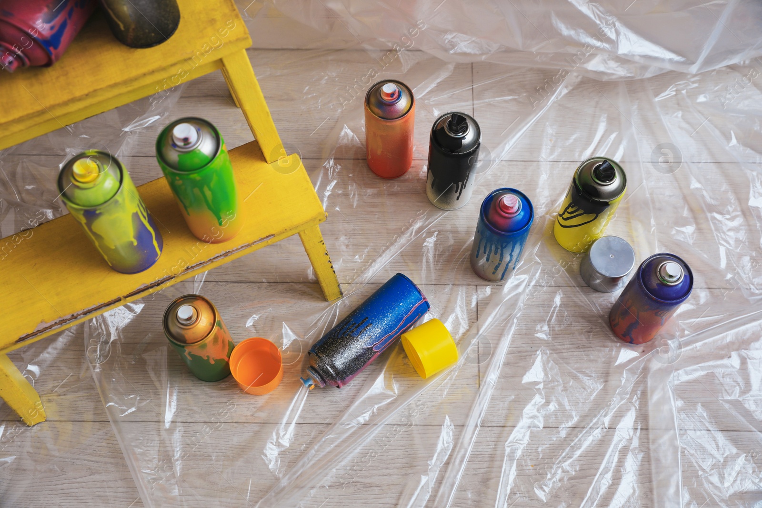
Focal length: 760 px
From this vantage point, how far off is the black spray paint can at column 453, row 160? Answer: Estimated at 97.5 centimeters.
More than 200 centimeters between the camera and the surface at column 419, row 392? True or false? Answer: False
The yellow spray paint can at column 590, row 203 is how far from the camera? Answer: The camera is 94.9 centimeters from the yellow spray paint can at column 590, row 203.
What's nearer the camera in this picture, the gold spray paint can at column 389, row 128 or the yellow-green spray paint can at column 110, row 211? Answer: I'd say the yellow-green spray paint can.
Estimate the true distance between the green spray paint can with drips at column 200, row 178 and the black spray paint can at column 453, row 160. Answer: approx 34.2 centimeters
